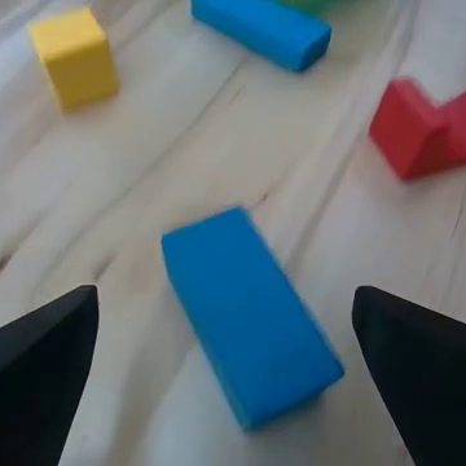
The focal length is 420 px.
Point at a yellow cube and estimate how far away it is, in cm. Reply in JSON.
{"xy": [69, 36], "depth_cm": 18.3}
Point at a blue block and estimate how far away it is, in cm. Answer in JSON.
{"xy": [272, 360], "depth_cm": 11.2}
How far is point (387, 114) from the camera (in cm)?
17.2
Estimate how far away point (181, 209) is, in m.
0.172
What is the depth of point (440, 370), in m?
0.075
